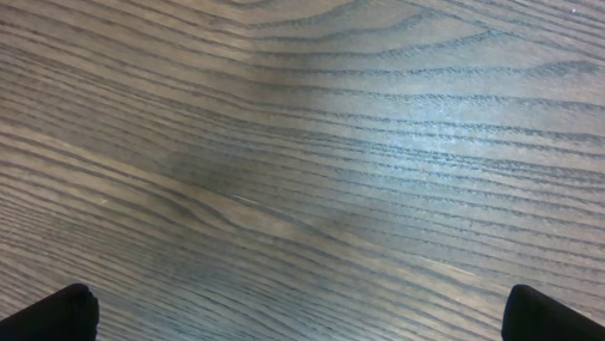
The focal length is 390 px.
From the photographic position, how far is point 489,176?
7.81 inches

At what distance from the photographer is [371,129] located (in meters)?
0.20

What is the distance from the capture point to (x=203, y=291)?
20.8cm

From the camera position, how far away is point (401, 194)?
201 mm

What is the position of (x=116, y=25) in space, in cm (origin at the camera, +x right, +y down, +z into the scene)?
(-9.8, -7.6, 20.1)

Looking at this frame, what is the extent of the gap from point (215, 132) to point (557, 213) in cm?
18.0

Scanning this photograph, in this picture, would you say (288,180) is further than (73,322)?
Yes

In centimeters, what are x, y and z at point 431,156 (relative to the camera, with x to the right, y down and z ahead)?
(6.5, -0.7, 19.9)

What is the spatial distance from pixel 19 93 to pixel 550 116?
27.8 centimetres

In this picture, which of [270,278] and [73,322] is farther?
[270,278]

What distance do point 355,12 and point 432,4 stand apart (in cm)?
3.8

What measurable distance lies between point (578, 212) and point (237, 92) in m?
0.18

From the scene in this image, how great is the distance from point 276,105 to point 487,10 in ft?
0.38

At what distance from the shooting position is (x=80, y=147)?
0.675 feet

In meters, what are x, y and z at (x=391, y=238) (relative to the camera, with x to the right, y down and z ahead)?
(0.046, 0.035, 0.202)

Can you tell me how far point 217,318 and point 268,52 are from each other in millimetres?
144

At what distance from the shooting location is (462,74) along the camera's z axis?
196 millimetres

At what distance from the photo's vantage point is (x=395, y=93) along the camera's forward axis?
0.20 metres

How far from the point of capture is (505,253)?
0.20m

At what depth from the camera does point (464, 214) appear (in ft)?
0.66

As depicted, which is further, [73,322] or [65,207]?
[65,207]
